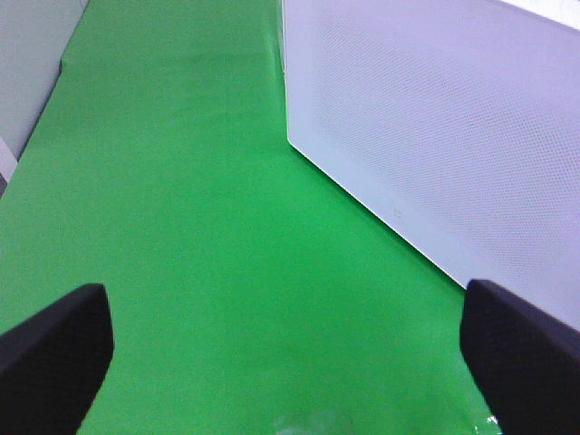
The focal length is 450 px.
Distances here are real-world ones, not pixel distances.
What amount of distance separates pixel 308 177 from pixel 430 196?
17.6 cm

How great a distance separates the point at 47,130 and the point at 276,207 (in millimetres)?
348

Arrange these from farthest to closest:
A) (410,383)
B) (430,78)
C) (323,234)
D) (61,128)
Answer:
(61,128)
(323,234)
(410,383)
(430,78)

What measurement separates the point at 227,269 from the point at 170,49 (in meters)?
0.455

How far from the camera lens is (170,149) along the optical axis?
0.576 m

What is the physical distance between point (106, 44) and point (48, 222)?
0.392 m

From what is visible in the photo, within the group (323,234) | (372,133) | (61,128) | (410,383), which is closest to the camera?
(410,383)

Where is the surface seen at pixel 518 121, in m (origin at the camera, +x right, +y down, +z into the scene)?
(0.146, -0.048, 0.285)

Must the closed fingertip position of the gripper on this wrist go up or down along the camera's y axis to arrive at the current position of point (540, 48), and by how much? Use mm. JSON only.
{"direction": "up", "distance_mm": 115}

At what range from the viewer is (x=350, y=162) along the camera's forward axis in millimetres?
468

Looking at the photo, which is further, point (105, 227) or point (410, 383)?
point (105, 227)

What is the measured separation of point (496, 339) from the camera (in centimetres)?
10.5

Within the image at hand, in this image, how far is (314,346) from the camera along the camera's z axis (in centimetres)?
39.0

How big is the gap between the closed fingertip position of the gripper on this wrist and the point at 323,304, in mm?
306

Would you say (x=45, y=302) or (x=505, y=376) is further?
(x=45, y=302)

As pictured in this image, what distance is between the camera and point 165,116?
0.622 metres

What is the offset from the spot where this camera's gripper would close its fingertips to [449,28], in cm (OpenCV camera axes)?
(10.6, -14.2, 17.4)

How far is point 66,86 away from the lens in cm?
68.2

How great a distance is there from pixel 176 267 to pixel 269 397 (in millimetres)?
160

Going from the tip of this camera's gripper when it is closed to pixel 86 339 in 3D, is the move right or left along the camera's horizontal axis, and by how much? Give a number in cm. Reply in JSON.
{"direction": "left", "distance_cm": 4.7}

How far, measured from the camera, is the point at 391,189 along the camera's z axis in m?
0.433

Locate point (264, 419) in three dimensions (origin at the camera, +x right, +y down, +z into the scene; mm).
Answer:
(-19, 173, 352)

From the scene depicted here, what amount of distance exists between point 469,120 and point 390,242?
0.179m

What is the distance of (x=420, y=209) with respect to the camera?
411 millimetres

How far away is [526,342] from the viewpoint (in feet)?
0.307

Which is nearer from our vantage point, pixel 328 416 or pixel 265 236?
pixel 328 416

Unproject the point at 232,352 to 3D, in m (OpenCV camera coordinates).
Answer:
(-0.049, 0.134, 0.390)
